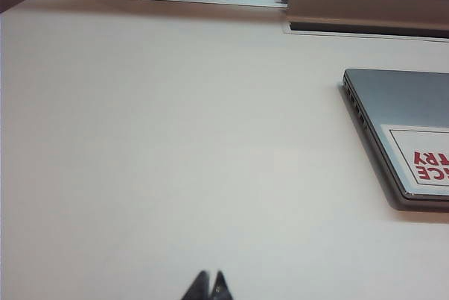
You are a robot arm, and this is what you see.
Measured along the approach axis, the fingertips are short of the red-and-white sticker at (435, 156) by 0.21 metres.
The horizontal offset in the image from the tool tip to the red-and-white sticker at (435, 156) is 0.18 metres to the right.
